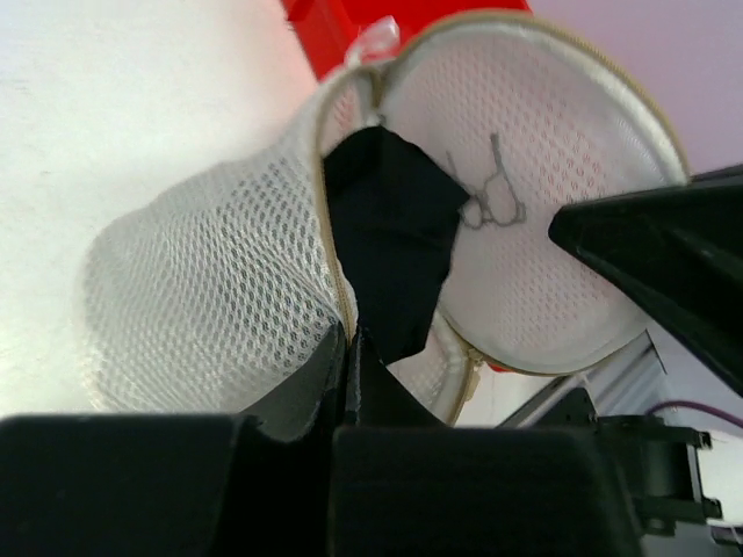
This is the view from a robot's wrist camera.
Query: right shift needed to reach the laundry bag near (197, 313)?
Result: No
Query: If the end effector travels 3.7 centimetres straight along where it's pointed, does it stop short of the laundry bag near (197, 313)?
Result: No
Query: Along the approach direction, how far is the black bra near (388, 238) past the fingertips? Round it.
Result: About 0.04 metres.
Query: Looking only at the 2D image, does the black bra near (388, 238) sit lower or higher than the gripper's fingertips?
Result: In the 2D image, the black bra near (388, 238) appears higher than the gripper's fingertips.
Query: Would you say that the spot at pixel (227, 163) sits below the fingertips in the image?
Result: No.
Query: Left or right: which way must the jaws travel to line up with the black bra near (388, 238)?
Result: Right, as far as I can tell.
